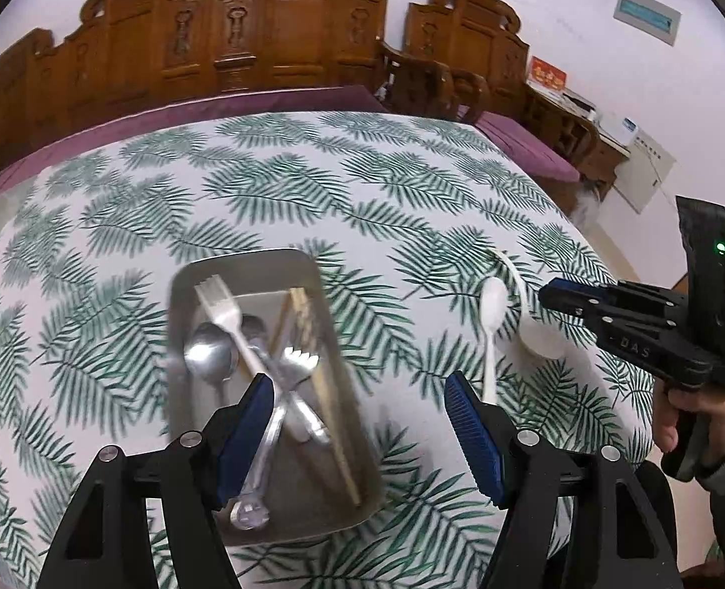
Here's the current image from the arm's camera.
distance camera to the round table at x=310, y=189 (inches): 15.5
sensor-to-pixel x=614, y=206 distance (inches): 51.7
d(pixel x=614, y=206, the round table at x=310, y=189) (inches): 73.2
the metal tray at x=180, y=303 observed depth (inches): 8.6
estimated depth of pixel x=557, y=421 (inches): 9.6
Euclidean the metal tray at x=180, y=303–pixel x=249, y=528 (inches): 7.1
